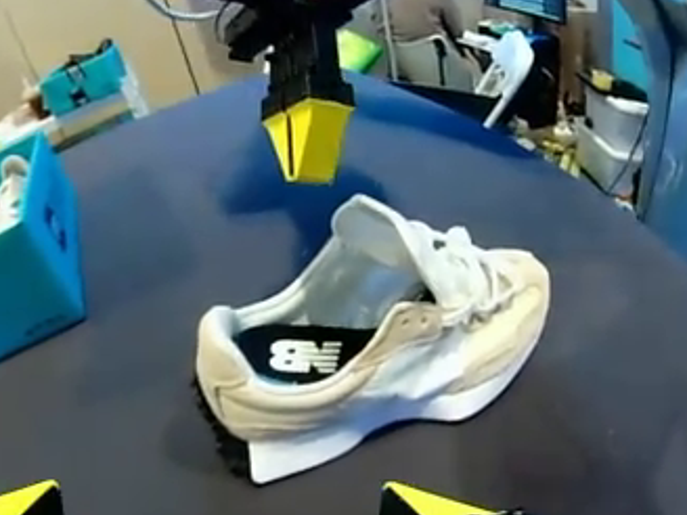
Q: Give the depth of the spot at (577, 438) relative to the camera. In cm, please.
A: 28.4cm.
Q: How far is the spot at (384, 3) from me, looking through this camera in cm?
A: 178.4cm.
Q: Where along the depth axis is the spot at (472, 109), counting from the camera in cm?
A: 115.6cm.
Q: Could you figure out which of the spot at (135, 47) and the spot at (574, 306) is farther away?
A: The spot at (135, 47).
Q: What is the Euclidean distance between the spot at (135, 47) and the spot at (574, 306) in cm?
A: 234.3cm.
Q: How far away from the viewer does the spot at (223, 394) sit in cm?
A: 23.6cm.
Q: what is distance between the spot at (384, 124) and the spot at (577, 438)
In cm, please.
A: 55.3cm.
